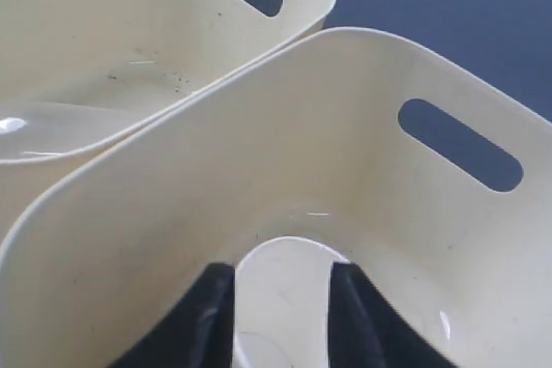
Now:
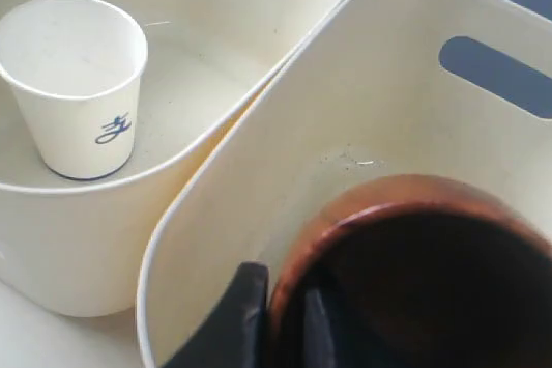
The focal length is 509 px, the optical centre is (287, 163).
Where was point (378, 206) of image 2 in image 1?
moved
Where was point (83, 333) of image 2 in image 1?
out of view
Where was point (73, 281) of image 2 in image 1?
out of view
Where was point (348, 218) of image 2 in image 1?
moved
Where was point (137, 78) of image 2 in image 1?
hidden
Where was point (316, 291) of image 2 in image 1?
on the gripper
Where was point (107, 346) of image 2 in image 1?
out of view
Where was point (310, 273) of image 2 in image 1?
on the gripper
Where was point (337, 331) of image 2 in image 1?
on the gripper
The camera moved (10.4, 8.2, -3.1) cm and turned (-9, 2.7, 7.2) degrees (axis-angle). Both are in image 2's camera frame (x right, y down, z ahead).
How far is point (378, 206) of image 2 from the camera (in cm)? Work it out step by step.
Same point in image 1: it moved, so can't triangulate
Estimated depth ≈ 9.9 cm
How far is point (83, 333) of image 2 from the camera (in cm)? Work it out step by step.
Same point in image 1: out of view, so can't triangulate
Estimated depth ≈ 26.4 cm
